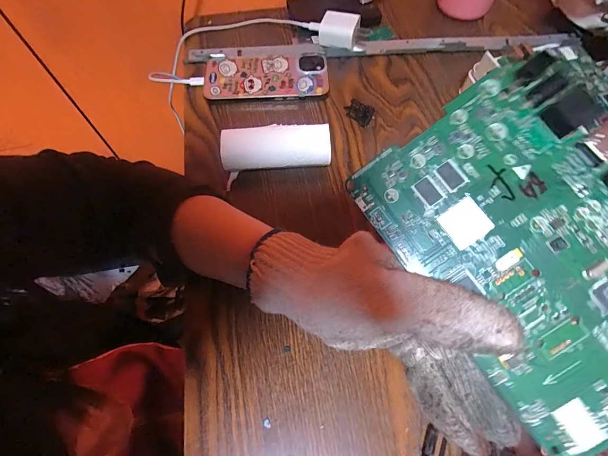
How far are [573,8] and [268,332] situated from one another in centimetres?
51.6

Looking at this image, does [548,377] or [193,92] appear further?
[193,92]

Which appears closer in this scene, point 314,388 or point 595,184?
point 595,184

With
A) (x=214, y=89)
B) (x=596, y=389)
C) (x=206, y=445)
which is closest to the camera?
(x=596, y=389)

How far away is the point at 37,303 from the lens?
267 millimetres

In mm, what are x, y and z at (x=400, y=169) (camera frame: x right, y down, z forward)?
(49, -30, 163)

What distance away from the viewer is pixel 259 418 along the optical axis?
23.6 centimetres

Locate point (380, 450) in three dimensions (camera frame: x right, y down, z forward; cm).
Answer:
(5.4, 15.6, 22.5)

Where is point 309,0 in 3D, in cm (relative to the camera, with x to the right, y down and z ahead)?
(0.8, -30.2, 43.0)

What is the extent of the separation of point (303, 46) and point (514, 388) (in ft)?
1.33

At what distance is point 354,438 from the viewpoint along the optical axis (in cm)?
22.8

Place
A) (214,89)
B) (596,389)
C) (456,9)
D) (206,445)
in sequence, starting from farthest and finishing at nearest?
1. (456,9)
2. (214,89)
3. (206,445)
4. (596,389)

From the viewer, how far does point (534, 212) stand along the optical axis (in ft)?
0.50

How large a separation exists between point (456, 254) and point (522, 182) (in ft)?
0.15

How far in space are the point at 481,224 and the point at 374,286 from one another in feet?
0.20

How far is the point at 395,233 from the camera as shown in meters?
0.16

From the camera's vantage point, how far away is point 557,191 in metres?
0.15

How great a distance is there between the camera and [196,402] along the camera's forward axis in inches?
9.49

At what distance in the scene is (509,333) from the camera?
130mm

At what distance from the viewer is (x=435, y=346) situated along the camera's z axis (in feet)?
0.57

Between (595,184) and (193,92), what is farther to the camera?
(193,92)

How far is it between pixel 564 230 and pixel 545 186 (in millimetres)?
22

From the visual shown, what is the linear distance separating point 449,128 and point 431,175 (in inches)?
0.99
